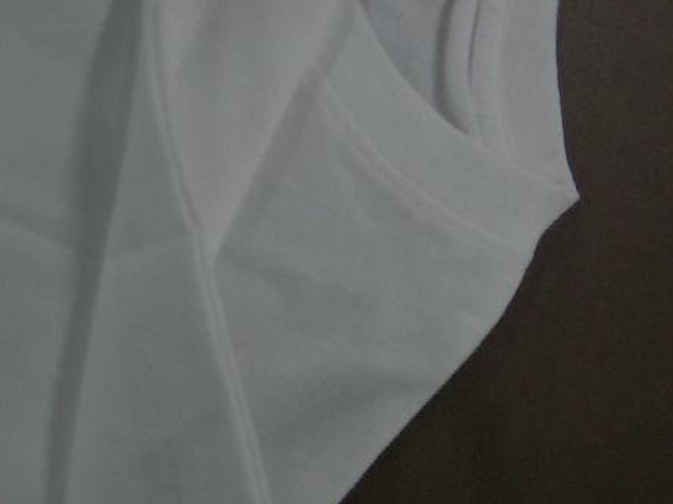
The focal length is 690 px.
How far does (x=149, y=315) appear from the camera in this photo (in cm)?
16.2

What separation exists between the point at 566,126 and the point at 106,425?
151mm

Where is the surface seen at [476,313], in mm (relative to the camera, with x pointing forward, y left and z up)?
(186, -38, -17)

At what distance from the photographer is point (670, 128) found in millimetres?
216

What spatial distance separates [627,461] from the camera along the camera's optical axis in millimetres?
193

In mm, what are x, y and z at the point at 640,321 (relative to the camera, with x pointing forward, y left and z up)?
(202, -87, -20)

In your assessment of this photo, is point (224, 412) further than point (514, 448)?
No

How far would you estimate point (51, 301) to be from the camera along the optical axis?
0.512 ft

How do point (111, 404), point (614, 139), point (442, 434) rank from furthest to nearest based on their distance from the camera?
point (614, 139), point (442, 434), point (111, 404)

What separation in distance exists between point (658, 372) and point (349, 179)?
10.5 centimetres

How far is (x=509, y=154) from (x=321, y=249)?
0.062 m

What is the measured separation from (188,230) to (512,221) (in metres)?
0.089

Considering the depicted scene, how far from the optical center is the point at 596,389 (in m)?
0.194

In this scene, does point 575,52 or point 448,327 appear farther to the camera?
point 575,52

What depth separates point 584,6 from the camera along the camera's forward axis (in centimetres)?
21.4

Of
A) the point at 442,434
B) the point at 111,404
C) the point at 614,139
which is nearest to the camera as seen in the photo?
the point at 111,404

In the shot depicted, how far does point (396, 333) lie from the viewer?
0.586ft

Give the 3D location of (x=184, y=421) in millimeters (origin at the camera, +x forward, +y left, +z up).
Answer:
(160, 36, -40)

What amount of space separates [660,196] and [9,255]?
0.593 feet

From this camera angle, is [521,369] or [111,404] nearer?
[111,404]

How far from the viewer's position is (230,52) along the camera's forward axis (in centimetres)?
17.9

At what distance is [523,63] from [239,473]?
139 mm

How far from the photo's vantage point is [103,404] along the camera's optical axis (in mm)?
155
